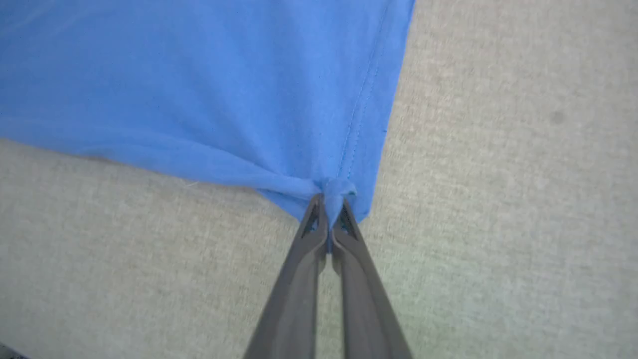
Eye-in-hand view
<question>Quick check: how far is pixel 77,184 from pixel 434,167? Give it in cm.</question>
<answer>20.1 cm</answer>
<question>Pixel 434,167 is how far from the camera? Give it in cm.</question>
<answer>12.3 cm</answer>
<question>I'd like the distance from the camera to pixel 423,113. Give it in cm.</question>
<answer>13.1 cm</answer>
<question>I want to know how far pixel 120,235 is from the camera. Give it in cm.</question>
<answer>13.2 cm</answer>
